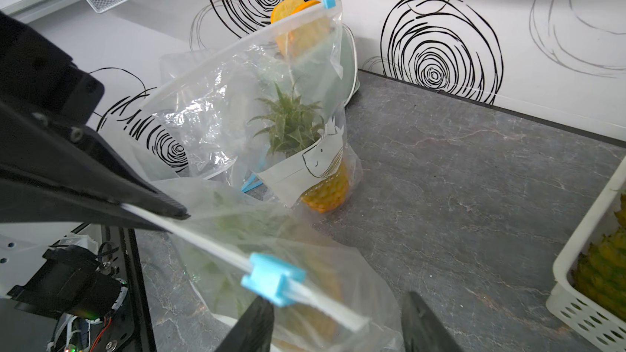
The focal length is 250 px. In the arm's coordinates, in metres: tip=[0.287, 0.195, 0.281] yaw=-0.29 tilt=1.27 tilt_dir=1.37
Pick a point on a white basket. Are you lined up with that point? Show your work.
White basket: pixel (622, 335)
Spot straight below the gripper: (338, 304)
Offset right in the picture ≈ 0.199 m
Offset up in the picture ≈ 0.027 m, ignoring height (the point only appears below the landing spot because of the viewpoint)
Picture right, in the arm's axes = (cos(yaw), sin(yaw)) = (cos(-0.29), sin(-0.29)) = (0.958, -0.286)
Picture up, in the arm's axes = (-sin(yaw), cos(yaw)) = (0.286, 0.958)
Move = offset right × picture right + offset up × picture up = 0.199 × (0.958, -0.286) + 0.027 × (0.286, 0.958) = (0.198, -0.031) m
Target = tip + move = (0.287, 0.195) + (0.198, -0.031) = (0.485, 0.164) m
Length of the move = √(0.198² + (-0.031)²) = 0.200 m
Lined up (within 0.02 m)? 0.200 ≥ 0.02, so no
